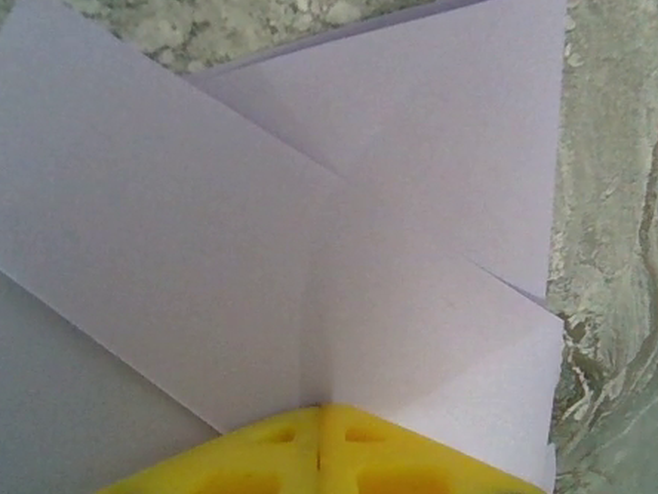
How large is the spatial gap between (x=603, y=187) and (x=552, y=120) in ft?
0.080

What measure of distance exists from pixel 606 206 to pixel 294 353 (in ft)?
0.219

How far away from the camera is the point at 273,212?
2.89 inches

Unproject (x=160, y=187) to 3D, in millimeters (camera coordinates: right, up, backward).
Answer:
(-19, 7, -65)

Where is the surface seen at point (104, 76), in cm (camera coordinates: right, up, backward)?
(-2.3, 1.7, -5.7)

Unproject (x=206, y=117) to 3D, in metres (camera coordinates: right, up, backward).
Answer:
(-0.014, 0.014, -0.064)

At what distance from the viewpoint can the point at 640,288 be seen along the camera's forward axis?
0.425 feet

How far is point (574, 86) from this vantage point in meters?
0.093

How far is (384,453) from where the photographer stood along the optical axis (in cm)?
7.4

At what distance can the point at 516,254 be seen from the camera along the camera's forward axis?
99 mm

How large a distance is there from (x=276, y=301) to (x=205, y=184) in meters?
0.020

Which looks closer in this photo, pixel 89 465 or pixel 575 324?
pixel 89 465

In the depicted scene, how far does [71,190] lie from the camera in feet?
0.198

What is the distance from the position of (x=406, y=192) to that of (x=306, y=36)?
2.6cm

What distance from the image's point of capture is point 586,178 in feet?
0.340

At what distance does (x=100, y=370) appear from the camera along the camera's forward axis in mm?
70

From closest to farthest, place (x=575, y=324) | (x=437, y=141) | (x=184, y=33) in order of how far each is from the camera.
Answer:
1. (x=184, y=33)
2. (x=437, y=141)
3. (x=575, y=324)

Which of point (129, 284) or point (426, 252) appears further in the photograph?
point (426, 252)

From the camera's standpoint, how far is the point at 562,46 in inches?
3.38

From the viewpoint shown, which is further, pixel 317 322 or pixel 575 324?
pixel 575 324

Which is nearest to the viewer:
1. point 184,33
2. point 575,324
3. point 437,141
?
point 184,33

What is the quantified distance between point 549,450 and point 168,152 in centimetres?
11.6

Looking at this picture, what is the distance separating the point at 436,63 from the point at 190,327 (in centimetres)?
4.7
